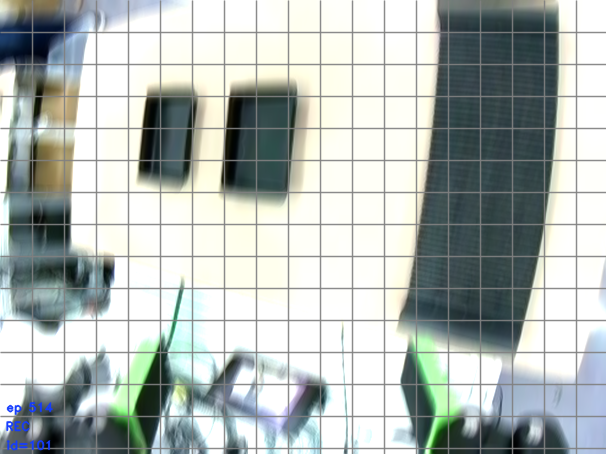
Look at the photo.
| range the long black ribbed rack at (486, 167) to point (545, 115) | 11 cm. |
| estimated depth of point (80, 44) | 215 cm. |
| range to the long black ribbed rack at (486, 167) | 57 cm. |
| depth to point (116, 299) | 119 cm. |
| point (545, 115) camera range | 52 cm. |
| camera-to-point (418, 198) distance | 64 cm. |
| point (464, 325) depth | 57 cm. |
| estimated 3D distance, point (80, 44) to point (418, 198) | 232 cm. |
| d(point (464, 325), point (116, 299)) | 99 cm. |
